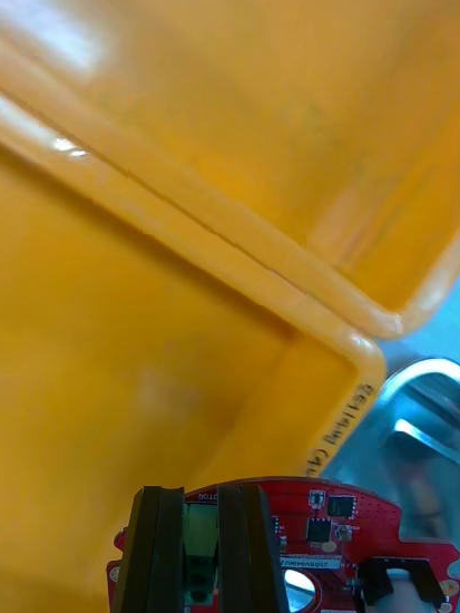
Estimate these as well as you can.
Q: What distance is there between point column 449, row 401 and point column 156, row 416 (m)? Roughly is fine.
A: 0.21 metres
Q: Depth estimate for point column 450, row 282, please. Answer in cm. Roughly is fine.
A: 21 centimetres
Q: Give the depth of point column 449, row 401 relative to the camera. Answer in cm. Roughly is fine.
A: 32 centimetres
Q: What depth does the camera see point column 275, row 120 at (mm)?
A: 235 millimetres
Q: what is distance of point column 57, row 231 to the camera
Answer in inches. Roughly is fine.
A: 9 inches
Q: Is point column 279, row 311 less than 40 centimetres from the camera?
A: Yes
